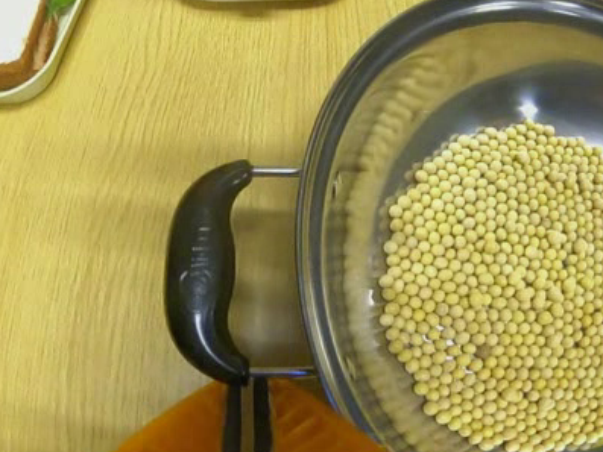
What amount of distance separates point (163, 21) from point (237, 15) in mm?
47

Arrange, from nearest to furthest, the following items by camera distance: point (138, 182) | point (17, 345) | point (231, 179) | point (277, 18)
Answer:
1. point (231, 179)
2. point (17, 345)
3. point (138, 182)
4. point (277, 18)

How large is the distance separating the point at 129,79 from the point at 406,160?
6.23 inches

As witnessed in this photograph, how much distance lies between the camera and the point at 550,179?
230 millimetres

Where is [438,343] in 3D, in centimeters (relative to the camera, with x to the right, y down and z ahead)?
(5.9, 5.8, 19.9)

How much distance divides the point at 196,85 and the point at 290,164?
0.075 m

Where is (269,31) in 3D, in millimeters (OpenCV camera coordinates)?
(-17, -131, 267)

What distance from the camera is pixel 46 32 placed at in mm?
232

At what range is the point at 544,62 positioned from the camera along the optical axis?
8.34 inches

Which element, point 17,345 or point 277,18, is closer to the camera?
point 17,345

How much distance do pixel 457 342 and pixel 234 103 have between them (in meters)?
0.172

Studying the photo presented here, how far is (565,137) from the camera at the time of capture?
23.6 cm

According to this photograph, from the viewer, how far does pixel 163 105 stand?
24.2 centimetres

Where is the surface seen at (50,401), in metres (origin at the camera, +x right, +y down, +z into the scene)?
(-0.106, 0.090, 0.180)

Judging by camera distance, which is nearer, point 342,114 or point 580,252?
point 342,114

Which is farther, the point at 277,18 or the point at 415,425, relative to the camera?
the point at 277,18

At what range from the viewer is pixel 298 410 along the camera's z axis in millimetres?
127

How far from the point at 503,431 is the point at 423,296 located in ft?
0.261

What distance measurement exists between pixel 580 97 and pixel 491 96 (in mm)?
55

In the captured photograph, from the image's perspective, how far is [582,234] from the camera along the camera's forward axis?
0.220 m

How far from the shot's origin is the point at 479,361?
0.640 ft

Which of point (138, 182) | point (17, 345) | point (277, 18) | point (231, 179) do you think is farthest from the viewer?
point (277, 18)

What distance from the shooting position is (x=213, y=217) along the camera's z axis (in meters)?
0.144
